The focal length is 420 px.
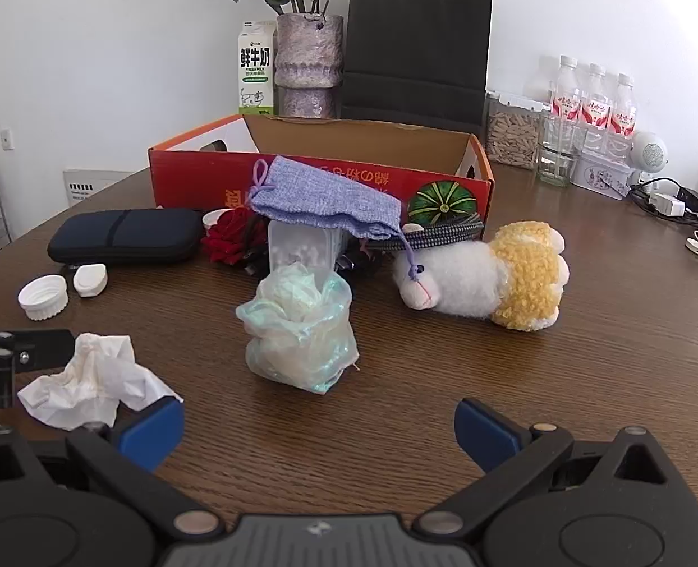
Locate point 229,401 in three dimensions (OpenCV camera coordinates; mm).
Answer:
(-63, 62, 208)

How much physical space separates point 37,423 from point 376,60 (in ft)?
2.365

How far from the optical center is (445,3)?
1.922 feet

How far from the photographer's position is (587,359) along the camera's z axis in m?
0.253

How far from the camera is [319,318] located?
7.40 inches

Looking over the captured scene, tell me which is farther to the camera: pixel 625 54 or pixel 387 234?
pixel 625 54

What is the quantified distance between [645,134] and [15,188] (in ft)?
6.606

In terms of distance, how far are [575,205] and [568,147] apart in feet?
0.523

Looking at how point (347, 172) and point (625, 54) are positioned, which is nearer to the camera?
point (347, 172)

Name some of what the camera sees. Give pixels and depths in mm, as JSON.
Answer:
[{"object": "plush toy", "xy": [488, 278], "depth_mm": 254}, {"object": "crumpled tissue", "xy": [96, 382], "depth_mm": 189}, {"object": "open red cardboard box", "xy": [207, 179], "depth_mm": 375}, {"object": "plastic bag ball", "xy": [301, 331], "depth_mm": 182}, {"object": "dark zip case", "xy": [127, 236], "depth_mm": 308}, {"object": "white cap", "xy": [44, 296], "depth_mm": 249}]

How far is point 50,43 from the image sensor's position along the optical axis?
90.4cm

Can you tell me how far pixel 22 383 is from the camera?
195 millimetres

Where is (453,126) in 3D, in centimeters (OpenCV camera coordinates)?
(18.5, -27.6, 68.3)

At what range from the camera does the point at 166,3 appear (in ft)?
2.587

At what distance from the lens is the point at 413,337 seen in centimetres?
26.5

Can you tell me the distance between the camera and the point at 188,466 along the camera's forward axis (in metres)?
0.172

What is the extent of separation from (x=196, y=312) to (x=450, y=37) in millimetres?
623

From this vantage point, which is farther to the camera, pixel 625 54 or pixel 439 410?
pixel 625 54
